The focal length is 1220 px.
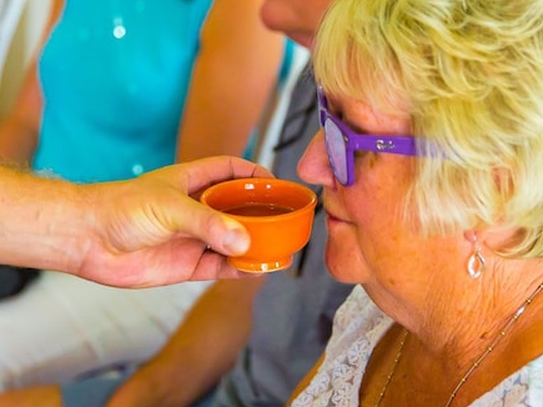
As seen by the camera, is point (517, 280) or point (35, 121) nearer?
point (517, 280)

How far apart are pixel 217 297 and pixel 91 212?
665 millimetres

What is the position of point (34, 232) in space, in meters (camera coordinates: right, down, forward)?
(-0.29, 0.04, 1.53)

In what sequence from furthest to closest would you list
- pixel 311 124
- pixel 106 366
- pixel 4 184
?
pixel 106 366
pixel 311 124
pixel 4 184

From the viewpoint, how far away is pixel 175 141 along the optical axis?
2.59 metres

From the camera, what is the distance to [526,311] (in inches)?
53.1

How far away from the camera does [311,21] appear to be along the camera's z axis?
79.5 inches

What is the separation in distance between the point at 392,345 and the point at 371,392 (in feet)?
0.23

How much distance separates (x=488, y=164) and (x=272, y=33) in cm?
114

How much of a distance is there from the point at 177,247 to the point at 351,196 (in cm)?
28

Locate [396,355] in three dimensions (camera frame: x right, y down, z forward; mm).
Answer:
(158, 192, 1550)

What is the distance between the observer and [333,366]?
1606 millimetres

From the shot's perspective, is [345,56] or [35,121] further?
[35,121]

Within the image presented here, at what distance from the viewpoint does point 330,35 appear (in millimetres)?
1390

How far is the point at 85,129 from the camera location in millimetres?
2616

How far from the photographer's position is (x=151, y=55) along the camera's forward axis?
2524 mm

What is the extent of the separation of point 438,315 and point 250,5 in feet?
3.72

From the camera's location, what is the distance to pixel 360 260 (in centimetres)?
144

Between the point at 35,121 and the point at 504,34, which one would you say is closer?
the point at 504,34

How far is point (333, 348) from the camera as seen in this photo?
165 centimetres

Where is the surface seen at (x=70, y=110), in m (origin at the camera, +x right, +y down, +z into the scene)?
(-0.43, -0.20, 2.63)

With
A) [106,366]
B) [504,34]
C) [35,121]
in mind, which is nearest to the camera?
[504,34]

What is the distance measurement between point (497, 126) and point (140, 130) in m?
1.40
